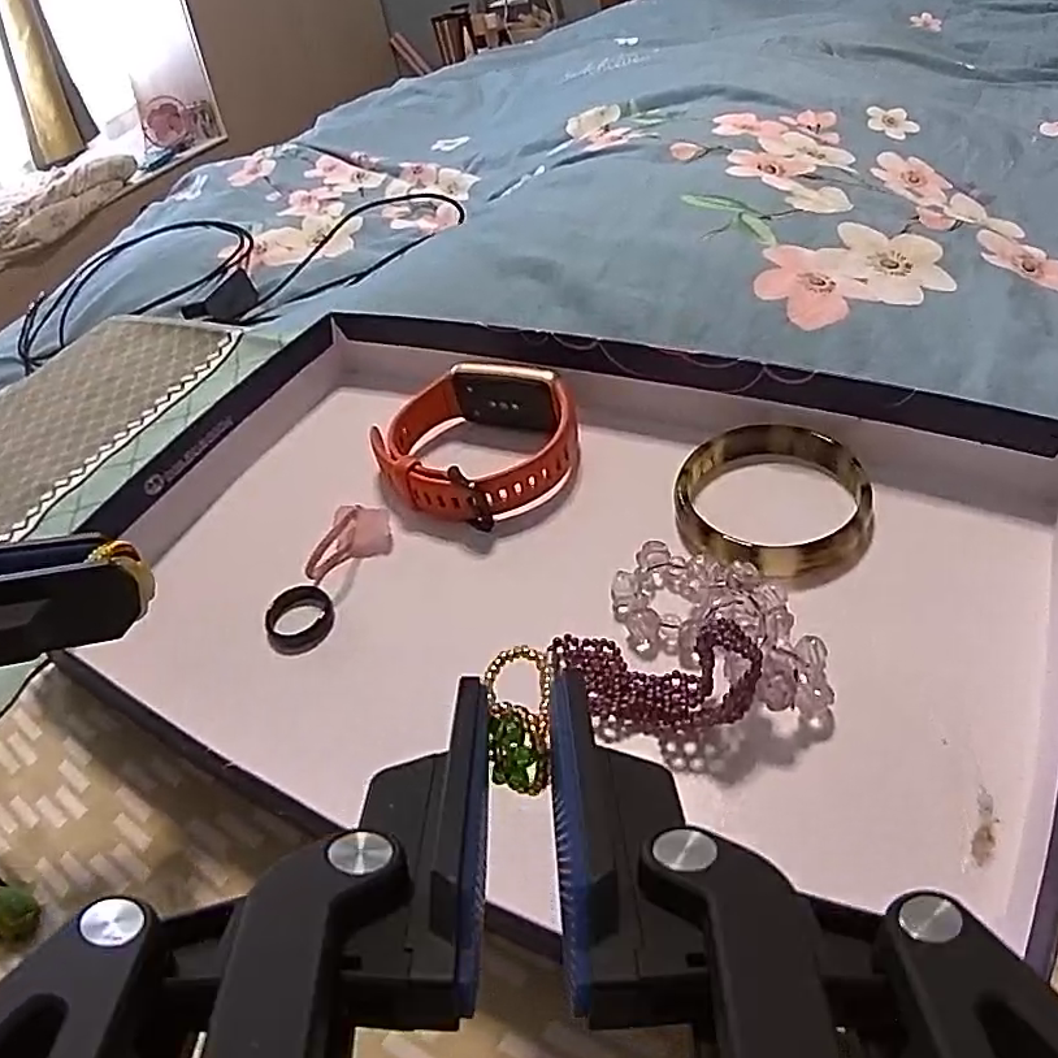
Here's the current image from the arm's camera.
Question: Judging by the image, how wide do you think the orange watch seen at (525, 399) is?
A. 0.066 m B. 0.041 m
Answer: A.

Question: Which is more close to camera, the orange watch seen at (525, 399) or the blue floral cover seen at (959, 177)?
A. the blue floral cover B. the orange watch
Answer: B.

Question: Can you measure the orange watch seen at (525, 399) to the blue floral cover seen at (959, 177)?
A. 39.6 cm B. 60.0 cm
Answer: B.

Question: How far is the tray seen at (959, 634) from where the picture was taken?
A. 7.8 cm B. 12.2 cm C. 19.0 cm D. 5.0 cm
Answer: C.

